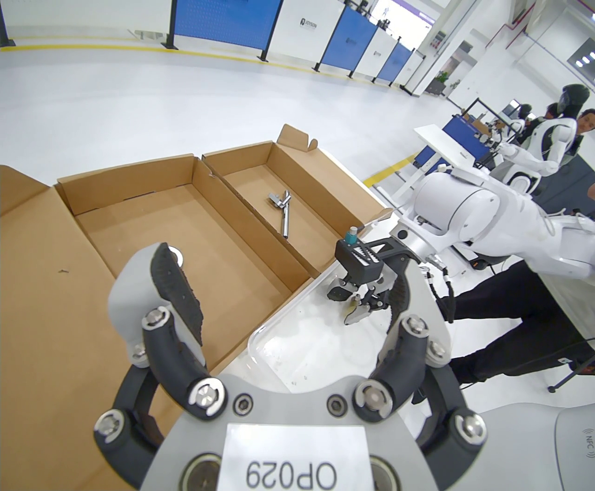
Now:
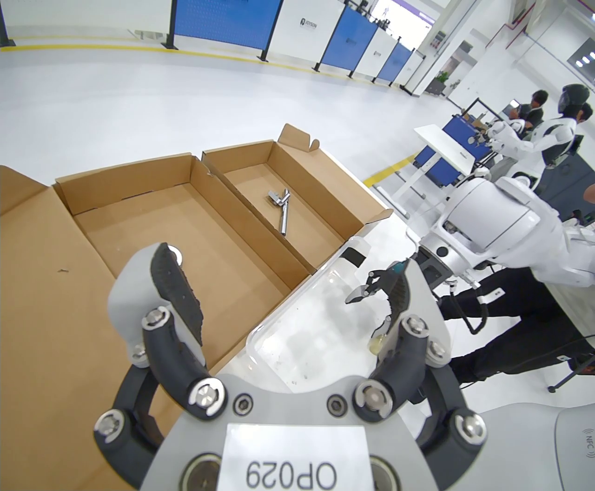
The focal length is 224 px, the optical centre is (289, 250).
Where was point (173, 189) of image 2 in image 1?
[174, 190]
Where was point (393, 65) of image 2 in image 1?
[393, 65]
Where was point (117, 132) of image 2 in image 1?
[118, 132]
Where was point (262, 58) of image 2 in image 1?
[262, 58]
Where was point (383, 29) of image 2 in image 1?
[383, 29]
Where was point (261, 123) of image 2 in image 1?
[262, 123]
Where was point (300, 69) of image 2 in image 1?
[300, 69]
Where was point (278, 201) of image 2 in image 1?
[279, 203]
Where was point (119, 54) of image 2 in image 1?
[119, 54]
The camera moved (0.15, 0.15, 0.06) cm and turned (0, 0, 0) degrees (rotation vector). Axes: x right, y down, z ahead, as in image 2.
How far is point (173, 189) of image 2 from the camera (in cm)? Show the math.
Same point in image 1: (174, 190)
Lens distortion: small
Without the rotation = (174, 190) rotated by (0, 0, 0) degrees = (174, 190)
Disparity in x = 174 - 173 = 1 px, too small to triangulate
Depth ~ 41.8 cm
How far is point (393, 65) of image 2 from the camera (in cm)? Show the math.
Same point in image 1: (393, 65)
Lens distortion: too large to triangulate
Depth ~ 457.2 cm
